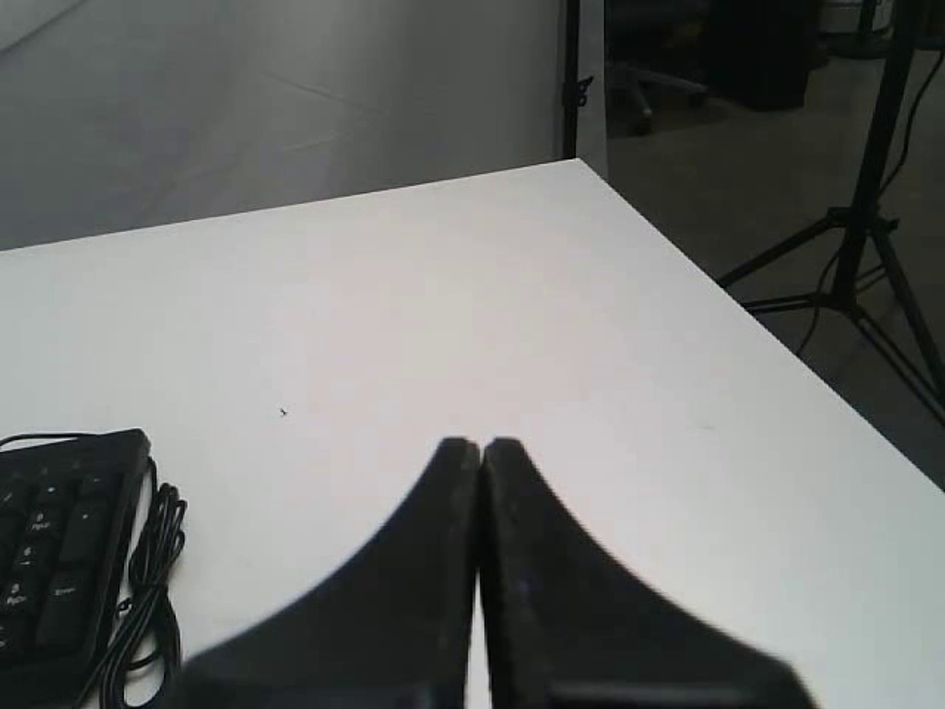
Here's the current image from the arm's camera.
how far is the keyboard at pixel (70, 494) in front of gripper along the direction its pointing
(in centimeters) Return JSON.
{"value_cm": 17.2}

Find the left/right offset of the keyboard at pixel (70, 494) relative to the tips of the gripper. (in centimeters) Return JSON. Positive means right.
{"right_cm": -17.2}

